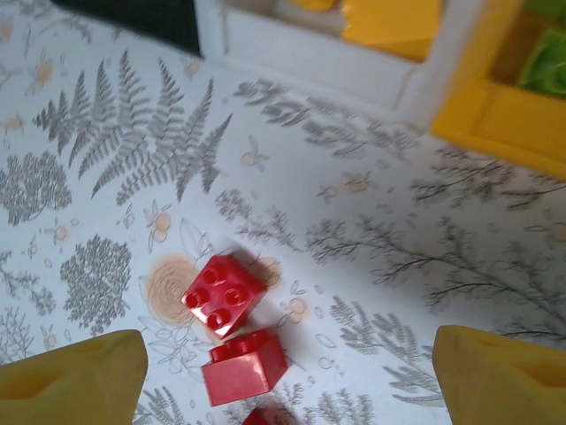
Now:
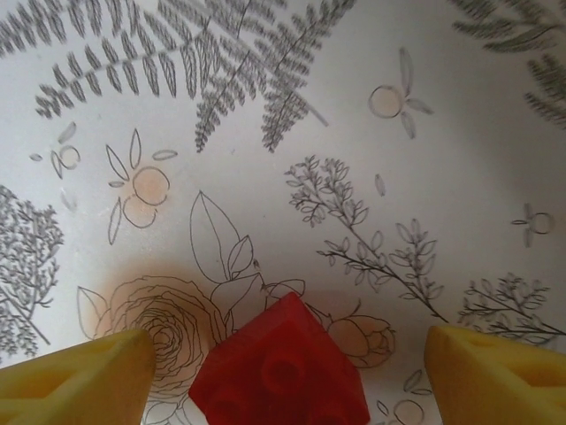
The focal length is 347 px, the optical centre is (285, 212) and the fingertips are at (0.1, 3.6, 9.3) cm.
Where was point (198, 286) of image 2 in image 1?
[188, 263]
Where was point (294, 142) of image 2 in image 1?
[215, 187]
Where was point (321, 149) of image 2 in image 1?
[228, 186]
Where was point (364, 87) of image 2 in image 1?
[239, 156]
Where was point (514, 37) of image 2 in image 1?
[293, 118]
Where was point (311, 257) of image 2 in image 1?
[232, 236]
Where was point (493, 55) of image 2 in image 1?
[286, 128]
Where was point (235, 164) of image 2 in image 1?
[194, 203]
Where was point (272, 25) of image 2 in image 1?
[198, 143]
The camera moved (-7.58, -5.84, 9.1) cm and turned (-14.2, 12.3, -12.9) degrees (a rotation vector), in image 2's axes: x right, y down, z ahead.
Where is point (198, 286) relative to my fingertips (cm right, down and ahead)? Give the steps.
Match in image 1: (188, 263)
Lens distortion: small
With the camera's turn undone = (188, 263) rotated by (14.2, -12.3, 12.9) degrees = (101, 143)
Shift in y = 143 − 286 = -143 px
Pixels from centre = 143 − 212 = -69 px
Depth = (focal length × move down − pixels from centre × move ahead) ÷ shift = (347 × (-5.84) − (-69) × 9.1) ÷ (-143) = (-2026.48 − (-627.9)) ÷ (-143) = -1398.58 ÷ (-143) = 9.8 cm
Right of the camera = (x − centre x) × depth ÷ focal length = (198 − 285) × 9.8 ÷ 347 = -2.5 cm
Down from the camera = (y − centre y) × depth ÷ focal length = (286 − 212) × 9.8 ÷ 347 = 2.1 cm
Offset = (right, down, depth) − fingertips = (-2.5, 2.1, 9.8) − (0.1, 3.6, 9.3) = (-2.6, -1.5, 0.5) cm
Is that point where the fingertips would close? maybe
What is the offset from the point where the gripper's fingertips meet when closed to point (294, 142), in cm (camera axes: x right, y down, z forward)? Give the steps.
Match in image 1: (215, 187)
Lens distortion: small
With the camera's turn undone = (215, 187) rotated by (14.2, -12.3, 12.9) degrees = (145, 66)
Shift in x = 145 − 294 = -149 px
Pixels from centre = 145 − 285 = -140 px
Depth = (focal length × move right − pixels from centre × move ahead) ÷ shift = (347 × (-7.58) − (-140) × 9.1) ÷ (-149) = (-2630.26 − (-1274)) ÷ (-149) = -1356.26 ÷ (-149) = 9.1 cm
Right of the camera = (x − centre x) × depth ÷ focal length = (294 − 285) × 9.1 ÷ 347 = 0.2 cm
Down from the camera = (y − centre y) × depth ÷ focal length = (142 − 212) × 9.1 ÷ 347 = -1.8 cm
Offset = (right, down, depth) − fingertips = (0.2, -1.8, 9.1) − (0.1, 3.6, 9.3) = (0.1, -5.4, -0.2) cm
Is that point where the fingertips would close? no
